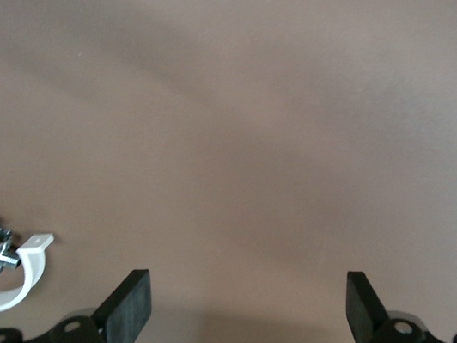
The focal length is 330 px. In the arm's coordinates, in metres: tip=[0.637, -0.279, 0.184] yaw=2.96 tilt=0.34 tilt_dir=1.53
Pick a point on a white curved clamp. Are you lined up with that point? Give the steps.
White curved clamp: pixel (34, 265)
Where the gripper would land: (248, 148)
Offset right in the image ≈ -0.245 m
Offset up in the image ≈ -0.125 m
Image right, in the arm's axes = (cos(yaw), sin(yaw)) = (cos(2.96), sin(2.96)) = (-0.984, 0.181)
Image up, in the arm's axes = (-sin(yaw), cos(yaw)) = (-0.181, -0.984)
Move = offset right * image right + offset up * image up = -0.245 * (-0.984, 0.181) + (-0.125) * (-0.181, -0.984) = (0.264, 0.079) m
Goal = tip + move = (0.637, -0.279) + (0.264, 0.079) = (0.901, -0.200) m
Distance to move = sqrt(0.264^2 + 0.079^2) = 0.276 m
Lined up (within 0.02 m)? 0.276 >= 0.02, so no
